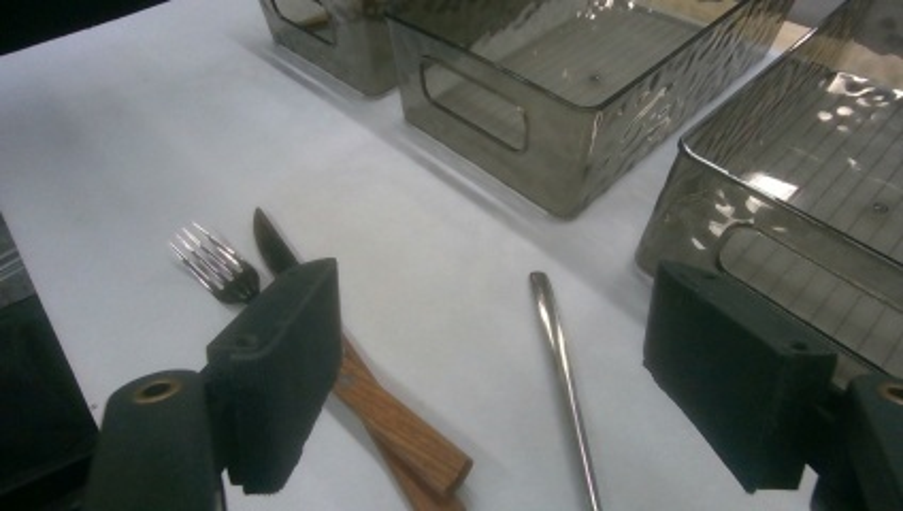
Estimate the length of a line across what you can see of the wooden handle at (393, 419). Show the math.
Real span ≈ 1.5 cm
Edges: (377, 437), (405, 408)
Span in the image = sqrt((405 - 377)^2 + (437 - 408)^2) = 40 px
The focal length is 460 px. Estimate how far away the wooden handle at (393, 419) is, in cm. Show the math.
Depth = focal length * real span / span in the image = 460 * 1.5 / 40 = 17.2 cm
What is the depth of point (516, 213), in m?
0.273
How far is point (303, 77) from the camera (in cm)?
37.5
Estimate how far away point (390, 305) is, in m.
0.239
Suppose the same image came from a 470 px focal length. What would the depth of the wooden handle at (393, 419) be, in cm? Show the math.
Depth = focal length * real span / span in the image = 470 * 1.5 / 40 = 17.6 cm
